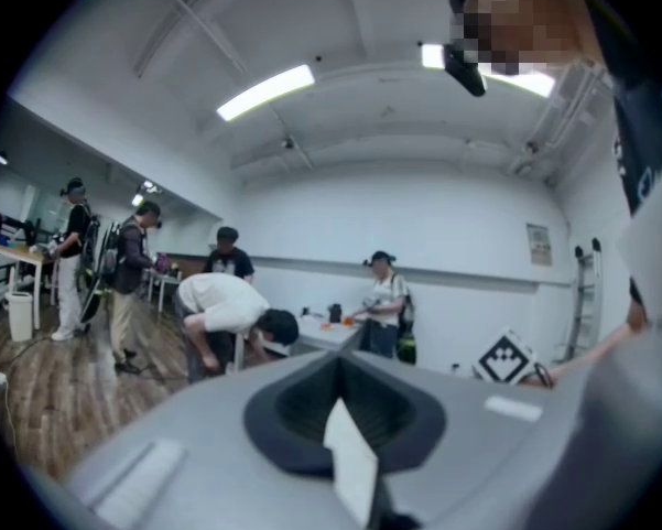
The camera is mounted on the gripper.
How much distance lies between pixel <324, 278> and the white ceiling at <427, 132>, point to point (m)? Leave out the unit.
2.35

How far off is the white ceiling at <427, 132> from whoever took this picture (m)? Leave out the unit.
1.56

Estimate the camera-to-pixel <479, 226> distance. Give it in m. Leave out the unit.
1.60

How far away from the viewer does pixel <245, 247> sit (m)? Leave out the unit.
2.74

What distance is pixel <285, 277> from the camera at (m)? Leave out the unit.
2.48

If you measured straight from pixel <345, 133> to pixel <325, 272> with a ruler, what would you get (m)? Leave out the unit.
1.96

